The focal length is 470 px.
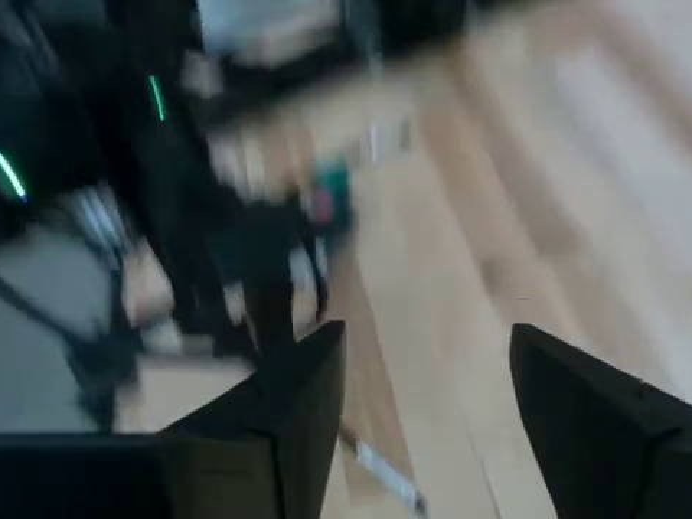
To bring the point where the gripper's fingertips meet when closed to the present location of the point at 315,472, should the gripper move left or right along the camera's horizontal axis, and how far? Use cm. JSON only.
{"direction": "left", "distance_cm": 2.5}

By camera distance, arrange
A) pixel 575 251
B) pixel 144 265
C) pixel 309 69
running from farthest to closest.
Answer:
pixel 309 69 → pixel 144 265 → pixel 575 251

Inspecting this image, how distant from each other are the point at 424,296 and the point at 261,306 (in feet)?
0.42

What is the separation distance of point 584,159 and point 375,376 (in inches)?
9.18

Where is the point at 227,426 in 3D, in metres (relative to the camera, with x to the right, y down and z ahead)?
(-0.015, 0.022, 0.062)

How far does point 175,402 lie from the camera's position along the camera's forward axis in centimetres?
38.4

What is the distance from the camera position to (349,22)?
504mm

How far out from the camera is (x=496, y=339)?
0.31 meters

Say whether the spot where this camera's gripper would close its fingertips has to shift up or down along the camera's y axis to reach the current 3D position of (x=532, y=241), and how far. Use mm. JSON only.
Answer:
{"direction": "up", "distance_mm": 32}

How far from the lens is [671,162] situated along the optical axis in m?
0.33

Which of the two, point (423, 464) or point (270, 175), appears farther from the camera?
point (270, 175)

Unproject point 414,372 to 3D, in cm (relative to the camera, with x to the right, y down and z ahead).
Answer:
(4.8, 7.9, 32.3)

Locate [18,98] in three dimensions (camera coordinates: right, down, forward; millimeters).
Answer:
(-140, -69, 213)

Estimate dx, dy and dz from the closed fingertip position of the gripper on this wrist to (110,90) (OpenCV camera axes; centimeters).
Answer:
(-13.3, -10.0, 12.7)

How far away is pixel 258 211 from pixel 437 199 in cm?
19.6

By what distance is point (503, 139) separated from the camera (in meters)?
0.39

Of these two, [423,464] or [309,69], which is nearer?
[423,464]

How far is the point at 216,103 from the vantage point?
535 millimetres

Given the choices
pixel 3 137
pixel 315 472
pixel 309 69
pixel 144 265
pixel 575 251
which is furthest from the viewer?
pixel 309 69

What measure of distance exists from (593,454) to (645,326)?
0.26 metres

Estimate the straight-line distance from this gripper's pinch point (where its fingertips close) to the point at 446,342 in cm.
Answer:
22.7

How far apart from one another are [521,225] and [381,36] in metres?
0.27

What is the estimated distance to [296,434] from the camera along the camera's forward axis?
0.07 meters

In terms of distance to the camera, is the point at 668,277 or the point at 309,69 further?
the point at 309,69

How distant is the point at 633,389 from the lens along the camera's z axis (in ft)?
0.23

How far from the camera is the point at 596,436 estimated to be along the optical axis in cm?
6.8

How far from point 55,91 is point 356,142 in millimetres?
273
